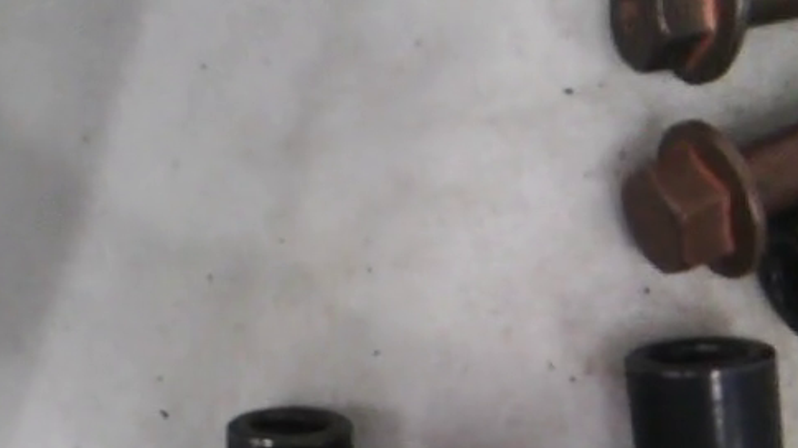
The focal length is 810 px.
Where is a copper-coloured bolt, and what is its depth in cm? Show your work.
Position in the image: (701, 205)
Edge pixels: (718, 131), (721, 274)
Apparent size = √((721 - 718)² + (274 - 131)²) = 143 px
True size ≈ 1.8 cm
Distance = focal length × true size / apparent size = 810 × 1.8 / 143 = 10.2 cm
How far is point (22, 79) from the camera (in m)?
0.116
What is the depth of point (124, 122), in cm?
11.6
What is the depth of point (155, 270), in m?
0.119
